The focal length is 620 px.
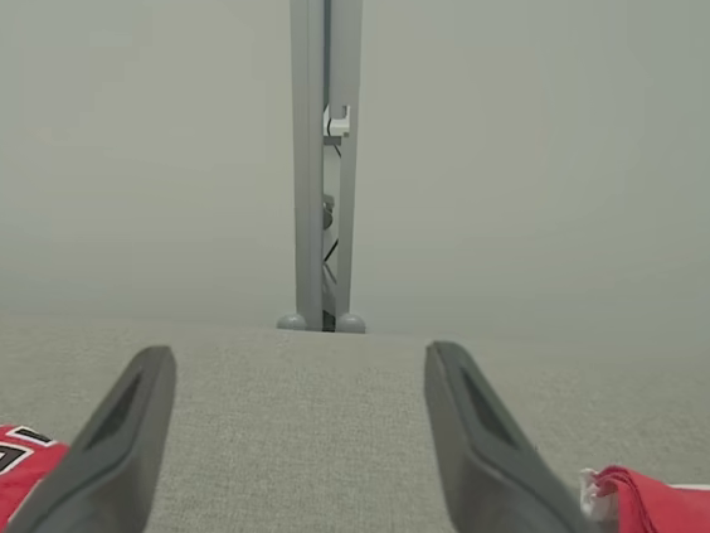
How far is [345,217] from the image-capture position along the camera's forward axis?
77.2 centimetres

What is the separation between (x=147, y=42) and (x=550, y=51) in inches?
17.58

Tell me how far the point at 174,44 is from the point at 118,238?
0.248 meters

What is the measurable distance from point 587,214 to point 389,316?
26.2 cm

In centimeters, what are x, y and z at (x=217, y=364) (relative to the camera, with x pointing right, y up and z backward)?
(-10.2, -7.2, -44.3)

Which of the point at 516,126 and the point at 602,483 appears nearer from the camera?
the point at 602,483

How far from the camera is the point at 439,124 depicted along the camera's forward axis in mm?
727

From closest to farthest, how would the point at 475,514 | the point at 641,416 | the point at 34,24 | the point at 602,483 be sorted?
the point at 475,514 < the point at 602,483 < the point at 641,416 < the point at 34,24

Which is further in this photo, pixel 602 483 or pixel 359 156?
pixel 359 156

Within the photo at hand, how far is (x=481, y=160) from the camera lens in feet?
2.423

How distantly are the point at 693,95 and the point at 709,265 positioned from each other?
201 millimetres

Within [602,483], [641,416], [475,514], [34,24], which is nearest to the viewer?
[475,514]

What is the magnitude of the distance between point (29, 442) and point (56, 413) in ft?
0.327

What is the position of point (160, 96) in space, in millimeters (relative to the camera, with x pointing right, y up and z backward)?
(-231, 201, -726)

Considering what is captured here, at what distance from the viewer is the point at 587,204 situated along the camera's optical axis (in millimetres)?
751

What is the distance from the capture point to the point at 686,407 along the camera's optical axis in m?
0.413

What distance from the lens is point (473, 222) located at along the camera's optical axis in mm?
762

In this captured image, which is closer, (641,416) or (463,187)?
(641,416)

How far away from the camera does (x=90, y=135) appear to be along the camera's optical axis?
2.420 ft

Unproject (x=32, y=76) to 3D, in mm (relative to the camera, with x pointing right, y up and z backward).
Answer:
(-385, 227, -714)

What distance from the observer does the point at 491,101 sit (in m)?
0.717

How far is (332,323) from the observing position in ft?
2.730

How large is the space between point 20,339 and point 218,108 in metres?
0.375
